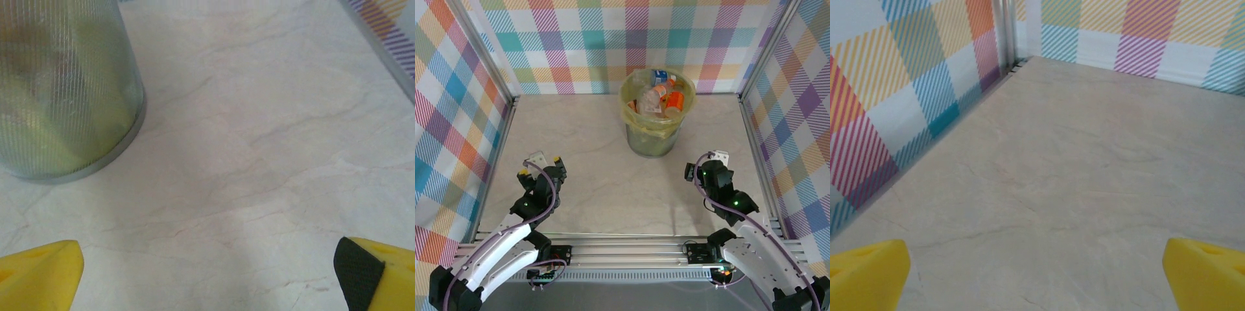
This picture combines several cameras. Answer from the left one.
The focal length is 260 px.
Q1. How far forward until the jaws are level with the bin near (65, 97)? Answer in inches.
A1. About 5.8in

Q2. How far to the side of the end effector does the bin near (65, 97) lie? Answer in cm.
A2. Left by 12.1cm

